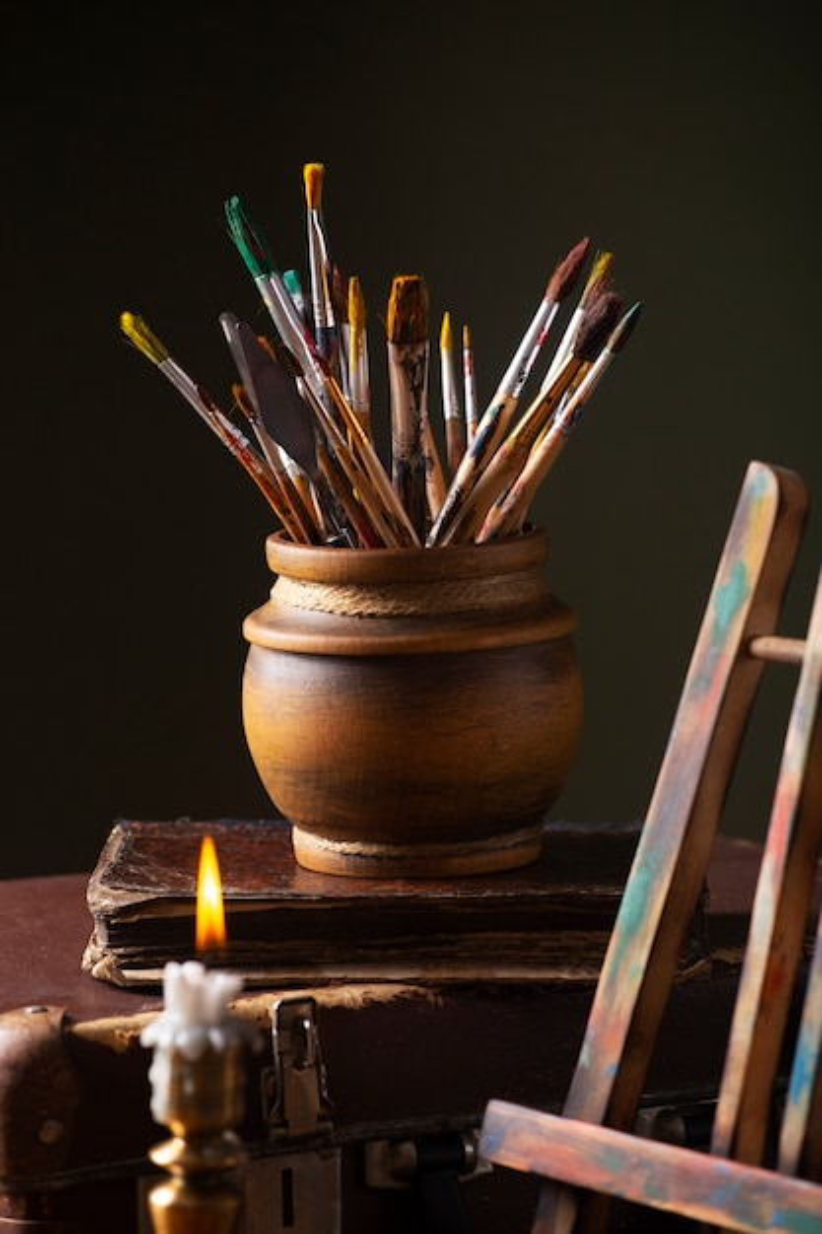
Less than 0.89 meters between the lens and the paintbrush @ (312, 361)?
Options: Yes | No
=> No
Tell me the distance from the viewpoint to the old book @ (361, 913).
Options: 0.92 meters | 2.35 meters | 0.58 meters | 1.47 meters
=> 1.47 meters
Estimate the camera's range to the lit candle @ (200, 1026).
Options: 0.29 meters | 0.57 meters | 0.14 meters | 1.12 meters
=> 1.12 meters
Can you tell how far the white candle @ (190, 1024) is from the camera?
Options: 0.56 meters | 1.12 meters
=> 1.12 meters
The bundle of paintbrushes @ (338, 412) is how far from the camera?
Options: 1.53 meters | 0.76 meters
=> 1.53 meters
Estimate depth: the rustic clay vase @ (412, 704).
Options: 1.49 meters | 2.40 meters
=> 1.49 meters
